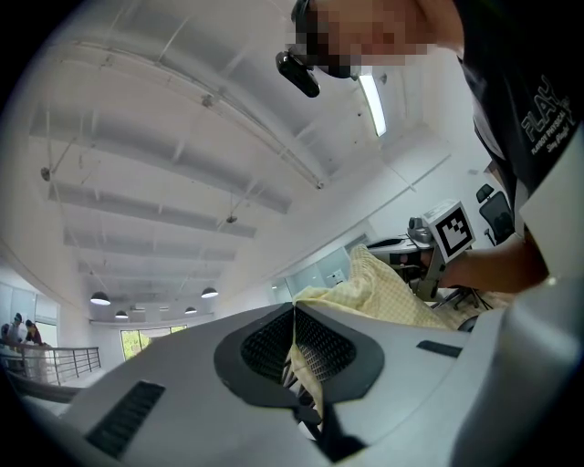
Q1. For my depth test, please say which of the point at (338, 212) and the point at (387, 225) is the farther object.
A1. point at (338, 212)

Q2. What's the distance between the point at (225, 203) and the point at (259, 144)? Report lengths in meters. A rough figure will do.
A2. 1.7

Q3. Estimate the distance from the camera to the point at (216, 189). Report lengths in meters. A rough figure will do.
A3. 2.5

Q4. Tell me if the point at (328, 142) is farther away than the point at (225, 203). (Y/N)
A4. N

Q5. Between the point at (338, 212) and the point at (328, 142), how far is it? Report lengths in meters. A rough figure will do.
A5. 1.5

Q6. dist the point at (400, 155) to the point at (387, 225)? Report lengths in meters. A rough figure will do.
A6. 1.6

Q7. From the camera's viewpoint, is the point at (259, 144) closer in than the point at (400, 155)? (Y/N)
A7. Y

